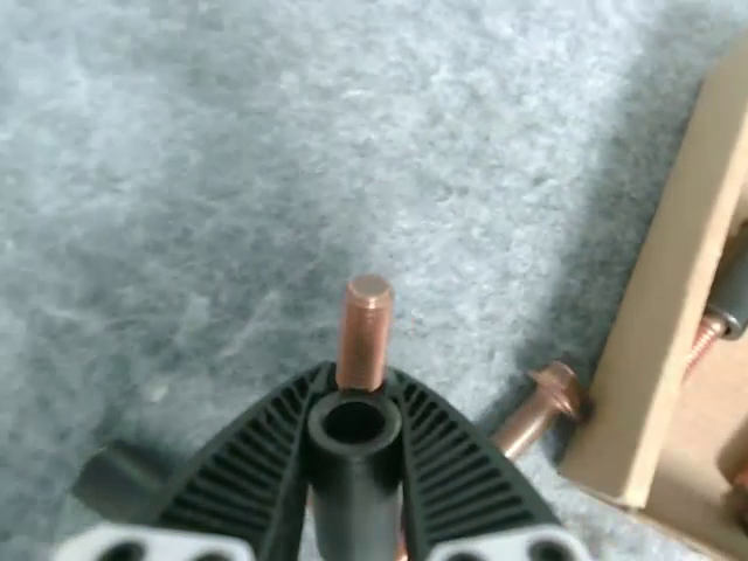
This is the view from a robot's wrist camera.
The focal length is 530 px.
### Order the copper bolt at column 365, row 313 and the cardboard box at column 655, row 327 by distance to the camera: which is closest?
The copper bolt

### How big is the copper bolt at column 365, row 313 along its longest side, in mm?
24 mm

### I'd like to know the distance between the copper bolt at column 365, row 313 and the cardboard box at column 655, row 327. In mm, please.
86 mm

